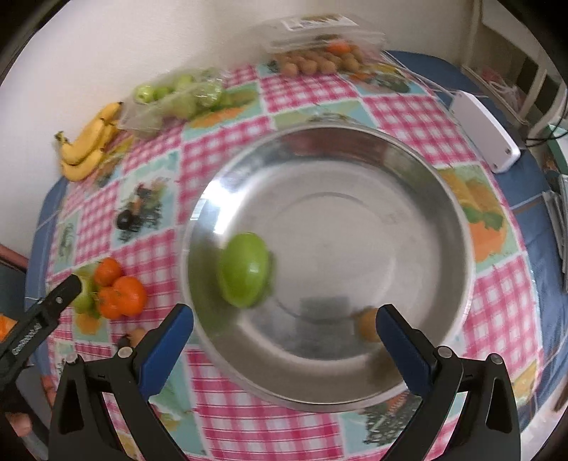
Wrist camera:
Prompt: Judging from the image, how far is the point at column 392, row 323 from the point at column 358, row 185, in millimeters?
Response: 134 mm.

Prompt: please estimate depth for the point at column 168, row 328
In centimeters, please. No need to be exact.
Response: 8 cm.

